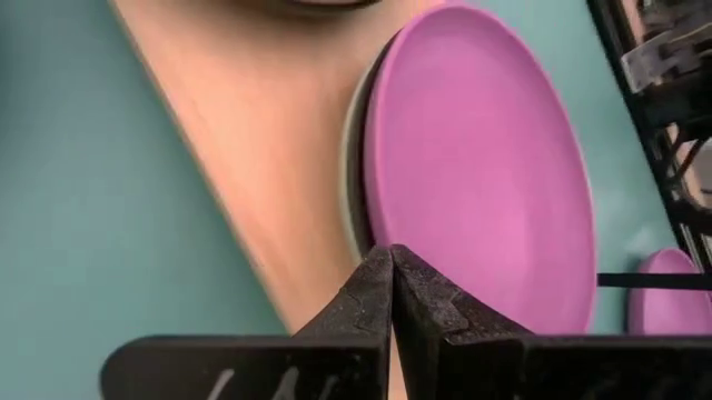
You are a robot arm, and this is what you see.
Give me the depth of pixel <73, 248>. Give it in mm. ~152 mm.
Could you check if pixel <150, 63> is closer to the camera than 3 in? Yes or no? No.
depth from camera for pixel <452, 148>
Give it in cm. ~20.4 cm.
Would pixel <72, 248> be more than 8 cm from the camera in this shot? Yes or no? Yes.
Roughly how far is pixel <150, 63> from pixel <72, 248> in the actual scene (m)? ~0.085 m.
